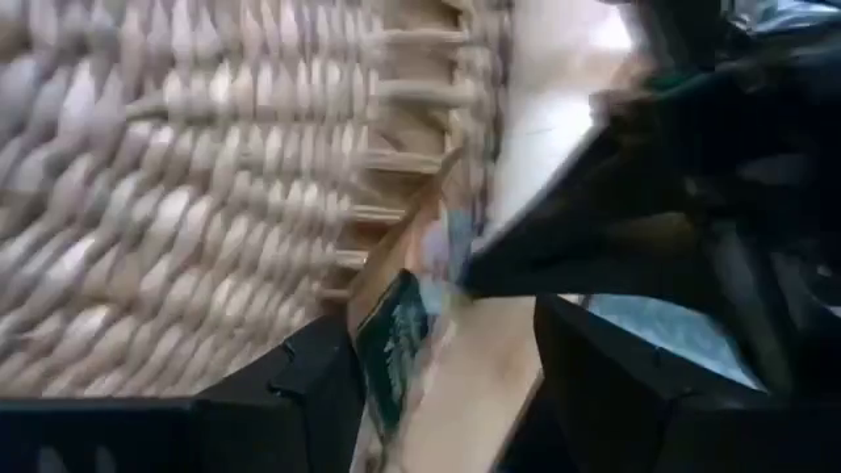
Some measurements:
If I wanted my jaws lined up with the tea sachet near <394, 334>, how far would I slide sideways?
1.8 centimetres to the left
